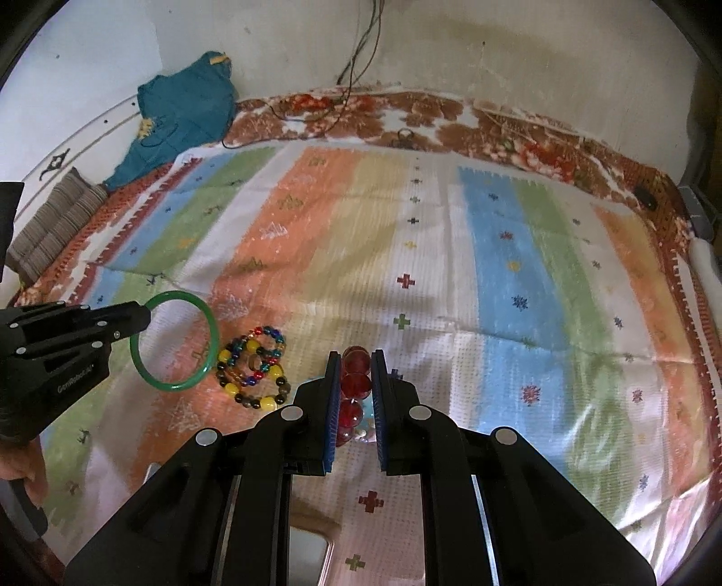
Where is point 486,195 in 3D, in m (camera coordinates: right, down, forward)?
(0.221, -0.174, 0.430)

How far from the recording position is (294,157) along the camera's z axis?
50.3 centimetres

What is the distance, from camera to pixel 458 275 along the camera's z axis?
0.31 m

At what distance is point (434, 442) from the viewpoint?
6.5cm

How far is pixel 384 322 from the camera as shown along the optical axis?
27.6cm

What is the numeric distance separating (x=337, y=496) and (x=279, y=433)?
168mm

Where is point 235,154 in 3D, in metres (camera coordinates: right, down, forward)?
(-0.297, -0.335, 0.552)

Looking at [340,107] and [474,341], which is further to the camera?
[340,107]

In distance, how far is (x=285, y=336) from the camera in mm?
273

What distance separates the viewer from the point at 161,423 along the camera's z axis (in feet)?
0.66

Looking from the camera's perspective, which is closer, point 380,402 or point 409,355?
point 380,402

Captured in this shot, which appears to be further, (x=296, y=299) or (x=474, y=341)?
(x=296, y=299)

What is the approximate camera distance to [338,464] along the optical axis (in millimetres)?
198

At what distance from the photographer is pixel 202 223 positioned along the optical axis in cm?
38.8

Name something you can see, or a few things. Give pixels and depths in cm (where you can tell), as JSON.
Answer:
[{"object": "red bead bracelet", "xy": [355, 383]}, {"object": "striped cloth", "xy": [451, 270], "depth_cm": 31.8}]

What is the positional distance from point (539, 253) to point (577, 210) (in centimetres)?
23.6

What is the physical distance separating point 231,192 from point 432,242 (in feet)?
1.18

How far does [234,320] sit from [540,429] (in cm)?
33.8
